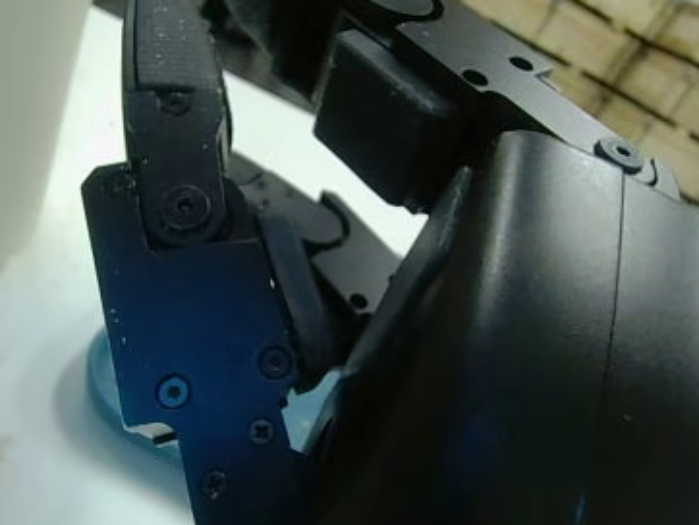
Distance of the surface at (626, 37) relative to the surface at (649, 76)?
Close to 0.7 ft.

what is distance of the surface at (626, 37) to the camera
Somewhere near 8.6 ft.

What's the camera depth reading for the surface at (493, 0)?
Approximately 8.4 ft.

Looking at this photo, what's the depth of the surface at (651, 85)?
I'd say 8.7 ft.

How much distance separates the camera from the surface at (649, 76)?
Around 8.7 ft.

